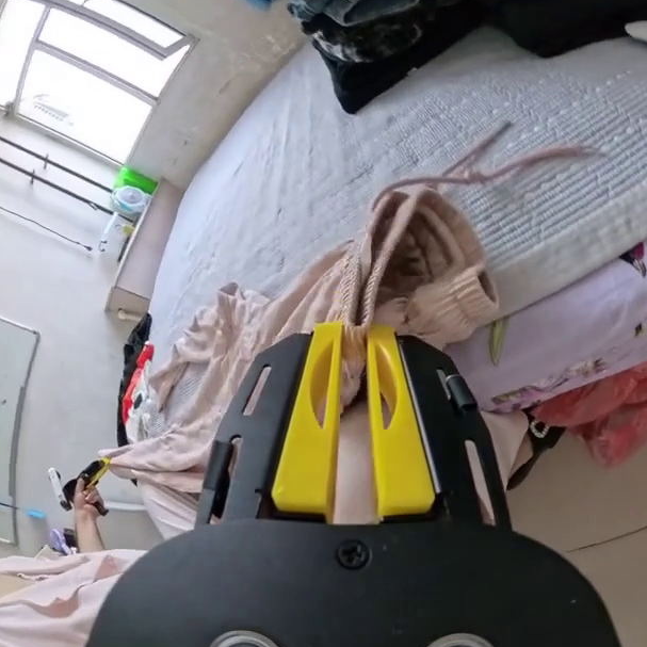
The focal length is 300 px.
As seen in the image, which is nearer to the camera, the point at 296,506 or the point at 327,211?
the point at 296,506

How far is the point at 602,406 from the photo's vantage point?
0.306m

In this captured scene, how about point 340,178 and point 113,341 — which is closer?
point 340,178

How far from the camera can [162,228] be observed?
1.938 m

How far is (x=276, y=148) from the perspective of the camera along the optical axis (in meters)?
0.823

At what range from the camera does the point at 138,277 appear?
169.8 cm

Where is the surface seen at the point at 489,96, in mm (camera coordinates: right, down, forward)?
(199, -288, 274)

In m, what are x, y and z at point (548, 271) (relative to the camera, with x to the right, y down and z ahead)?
(0.178, -0.042, 0.194)

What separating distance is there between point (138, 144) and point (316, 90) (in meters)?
1.908

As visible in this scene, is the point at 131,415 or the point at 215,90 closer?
the point at 131,415

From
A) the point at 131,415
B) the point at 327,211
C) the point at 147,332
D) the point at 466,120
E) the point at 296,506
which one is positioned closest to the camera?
the point at 296,506

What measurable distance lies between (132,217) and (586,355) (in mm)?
2492

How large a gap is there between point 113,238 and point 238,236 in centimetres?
170.8

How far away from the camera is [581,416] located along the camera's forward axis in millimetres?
331

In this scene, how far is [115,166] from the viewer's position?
2.068m

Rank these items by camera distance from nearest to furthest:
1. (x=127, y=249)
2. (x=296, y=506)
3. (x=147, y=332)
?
(x=296, y=506)
(x=147, y=332)
(x=127, y=249)

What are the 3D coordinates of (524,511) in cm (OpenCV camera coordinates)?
(41.8, 40.7, 47.2)

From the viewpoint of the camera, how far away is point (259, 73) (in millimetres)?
1540

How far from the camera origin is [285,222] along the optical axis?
549mm

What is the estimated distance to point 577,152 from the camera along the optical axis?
18.1 centimetres

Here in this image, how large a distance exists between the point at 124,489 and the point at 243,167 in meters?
1.732

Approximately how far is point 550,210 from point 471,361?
151mm

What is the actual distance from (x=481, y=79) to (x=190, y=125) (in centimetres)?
222.9
